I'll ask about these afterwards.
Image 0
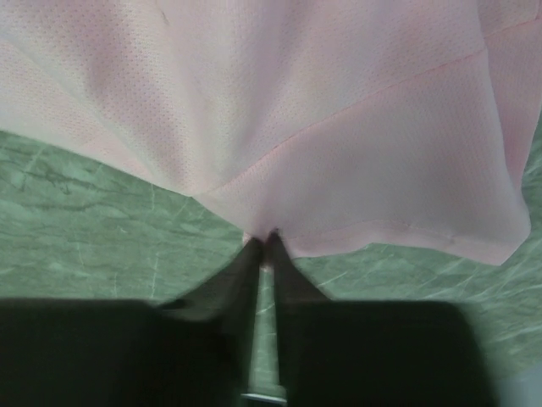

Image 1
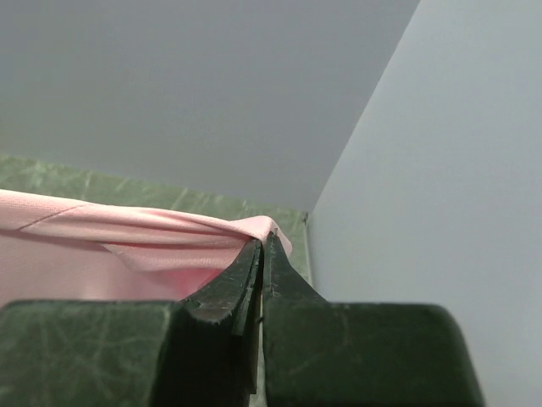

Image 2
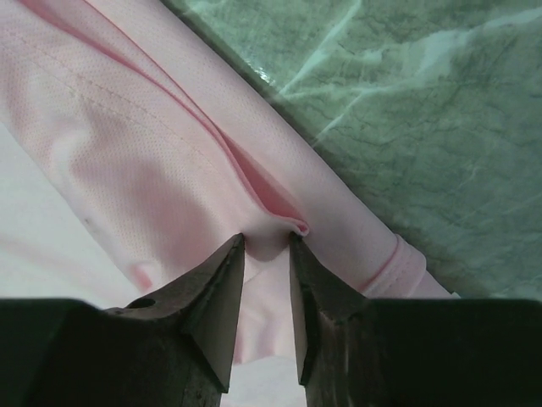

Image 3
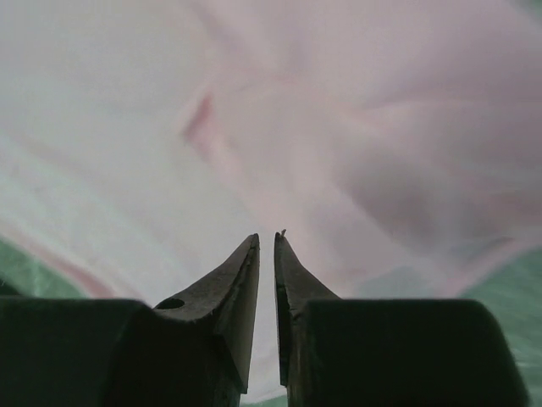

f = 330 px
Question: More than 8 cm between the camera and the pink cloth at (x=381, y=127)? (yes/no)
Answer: Yes

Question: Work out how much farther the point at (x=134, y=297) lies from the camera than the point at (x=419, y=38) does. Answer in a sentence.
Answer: The range offset of the point at (x=134, y=297) beyond the point at (x=419, y=38) is 17.1 cm.

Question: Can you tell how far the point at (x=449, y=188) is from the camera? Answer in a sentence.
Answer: The camera sees the point at (x=449, y=188) at a depth of 17.8 cm.

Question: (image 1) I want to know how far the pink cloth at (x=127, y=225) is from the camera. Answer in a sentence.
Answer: Along the camera's viewing axis, the pink cloth at (x=127, y=225) is 15.1 cm out.

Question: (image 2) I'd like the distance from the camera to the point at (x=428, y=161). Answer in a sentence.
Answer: The point at (x=428, y=161) sits 11.6 cm from the camera.

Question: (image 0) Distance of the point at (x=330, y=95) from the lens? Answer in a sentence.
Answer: As far as I can tell, the point at (x=330, y=95) is 12.5 cm from the camera.

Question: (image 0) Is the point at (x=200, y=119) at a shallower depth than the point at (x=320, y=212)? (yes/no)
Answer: Yes

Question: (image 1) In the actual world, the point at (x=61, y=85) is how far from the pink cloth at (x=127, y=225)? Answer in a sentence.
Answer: As the crow flies, the point at (x=61, y=85) to the pink cloth at (x=127, y=225) is 72.7 cm.

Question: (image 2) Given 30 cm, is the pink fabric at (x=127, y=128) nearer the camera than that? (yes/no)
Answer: Yes

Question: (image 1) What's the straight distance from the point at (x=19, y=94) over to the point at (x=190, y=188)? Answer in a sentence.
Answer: The distance separating the point at (x=19, y=94) and the point at (x=190, y=188) is roughly 42.1 cm.

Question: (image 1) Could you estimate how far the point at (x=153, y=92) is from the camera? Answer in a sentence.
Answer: The depth at the point at (x=153, y=92) is 72.2 cm.

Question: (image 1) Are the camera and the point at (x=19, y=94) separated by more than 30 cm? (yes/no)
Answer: Yes

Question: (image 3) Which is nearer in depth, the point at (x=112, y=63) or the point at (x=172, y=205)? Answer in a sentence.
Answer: Between the point at (x=172, y=205) and the point at (x=112, y=63), the nearer to the camera turns out to be the point at (x=112, y=63).

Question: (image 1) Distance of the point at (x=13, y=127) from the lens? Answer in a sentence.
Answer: The camera sees the point at (x=13, y=127) at a depth of 76.7 cm.

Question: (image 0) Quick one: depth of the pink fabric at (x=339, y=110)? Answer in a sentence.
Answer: The distance from the camera to the pink fabric at (x=339, y=110) is 13.0 cm.

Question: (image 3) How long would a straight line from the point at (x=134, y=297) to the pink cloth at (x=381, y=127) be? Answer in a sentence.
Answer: The actual distance between the point at (x=134, y=297) and the pink cloth at (x=381, y=127) is close to 27.3 cm.

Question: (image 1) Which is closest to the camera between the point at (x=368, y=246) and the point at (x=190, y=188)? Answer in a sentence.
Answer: In the depth comparison of the point at (x=368, y=246) and the point at (x=190, y=188), the closer one is the point at (x=368, y=246).

